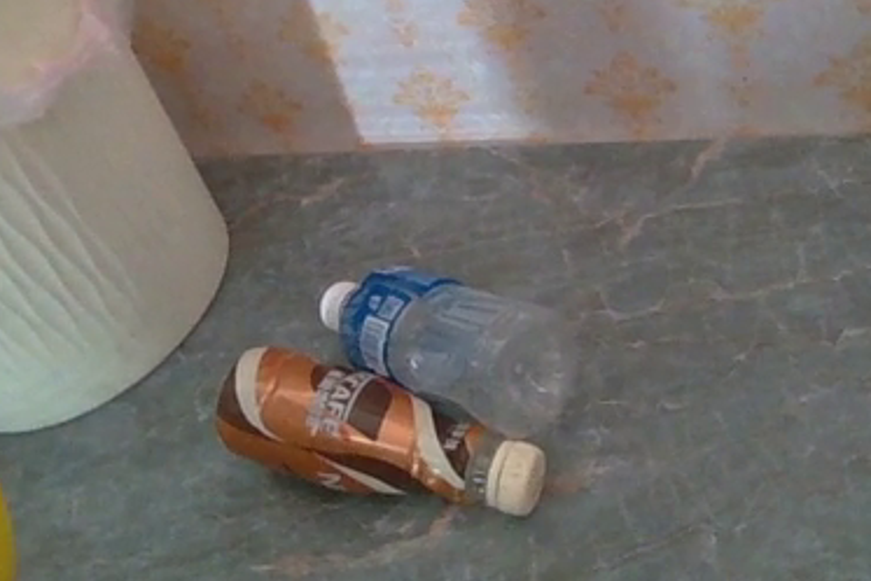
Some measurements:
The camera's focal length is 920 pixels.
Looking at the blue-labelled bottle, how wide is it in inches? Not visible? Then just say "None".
2.4 inches.
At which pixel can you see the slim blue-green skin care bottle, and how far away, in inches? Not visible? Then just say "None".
None
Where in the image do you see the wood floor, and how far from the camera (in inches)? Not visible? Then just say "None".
None
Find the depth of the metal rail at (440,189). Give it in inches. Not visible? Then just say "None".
None
